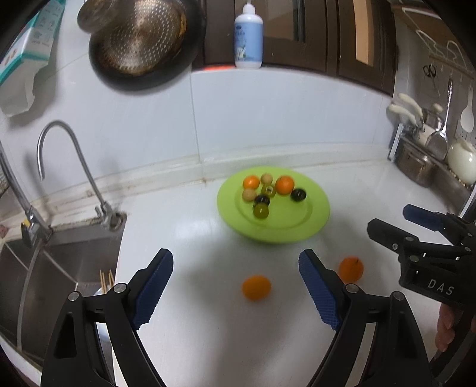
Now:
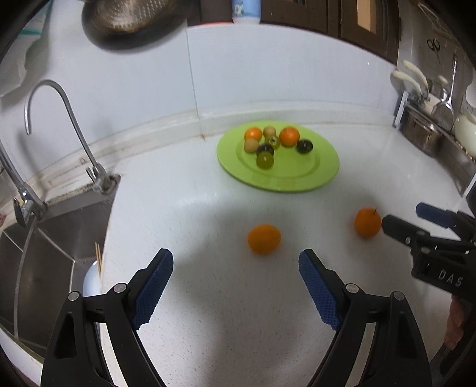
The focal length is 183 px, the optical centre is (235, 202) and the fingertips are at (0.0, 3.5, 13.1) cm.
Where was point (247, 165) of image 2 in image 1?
[244, 214]
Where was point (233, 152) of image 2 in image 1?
[232, 201]
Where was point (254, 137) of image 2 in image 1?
[252, 186]
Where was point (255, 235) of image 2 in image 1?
[248, 285]
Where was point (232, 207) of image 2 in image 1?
[229, 255]
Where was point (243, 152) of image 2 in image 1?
[241, 200]
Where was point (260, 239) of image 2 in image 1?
[253, 288]
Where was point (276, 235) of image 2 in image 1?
[267, 285]
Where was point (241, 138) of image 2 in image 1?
[240, 186]
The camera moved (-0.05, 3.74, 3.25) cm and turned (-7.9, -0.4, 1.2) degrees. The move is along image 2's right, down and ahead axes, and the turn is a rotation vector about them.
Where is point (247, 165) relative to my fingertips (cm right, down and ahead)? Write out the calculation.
Same point in image 1: (244, 214)
Lens distortion: small
With the camera's turn undone = (244, 214) rotated by (7.9, 0.4, -1.2) degrees = (245, 189)
Shift in y = 189 - 165 = 24 px
Pixels from centre = 189 - 202 = -13 px
Depth = (focal length * move down - pixels from centre * move ahead) / shift = (183 * 3.74 - (-13) * 3.25) / 24 = (684.42 - (-42.25)) / 24 = 726.67 / 24 = 30.3 cm
Right of the camera = (x - centre x) * depth / focal length = (247 - 235) * 30.3 / 183 = 2.0 cm
Down from the camera = (y - centre y) * depth / focal length = (165 - 202) * 30.3 / 183 = -6.1 cm
From the fingertips = (right, down, depth) - fingertips = (2.0, -6.1, 30.3) - (0.0, 3.5, 13.1) = (2.0, -9.6, 17.2) cm
If I closed now, would that point be between the fingertips? no
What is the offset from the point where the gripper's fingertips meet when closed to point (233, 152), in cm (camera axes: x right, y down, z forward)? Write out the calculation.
Same point in image 1: (232, 201)
Lens distortion: small
With the camera's turn undone = (232, 201) rotated by (7.9, 0.4, -1.2) degrees = (233, 176)
Shift in y = 176 - 152 = 24 px
Pixels from centre = 176 - 202 = -26 px
Depth = (focal length * move down - pixels from centre * move ahead) / shift = (183 * 3.74 - (-26) * 3.25) / 24 = (684.42 - (-84.5)) / 24 = 768.92 / 24 = 32.0 cm
Right of the camera = (x - centre x) * depth / focal length = (233 - 235) * 32.0 / 183 = -0.3 cm
Down from the camera = (y - centre y) * depth / focal length = (152 - 202) * 32.0 / 183 = -8.7 cm
From the fingertips = (right, down, depth) - fingertips = (-0.3, -8.7, 32.0) - (0.0, 3.5, 13.1) = (-0.3, -12.2, 18.9) cm
If I closed now, would that point be between the fingertips? no
